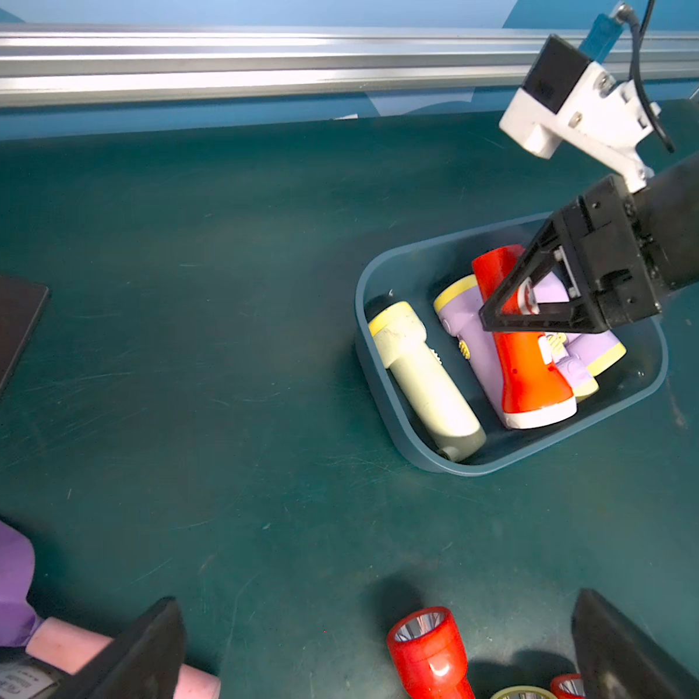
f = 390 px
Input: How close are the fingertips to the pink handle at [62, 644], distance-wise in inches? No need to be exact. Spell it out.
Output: Nine inches
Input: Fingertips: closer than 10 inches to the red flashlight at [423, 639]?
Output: Yes
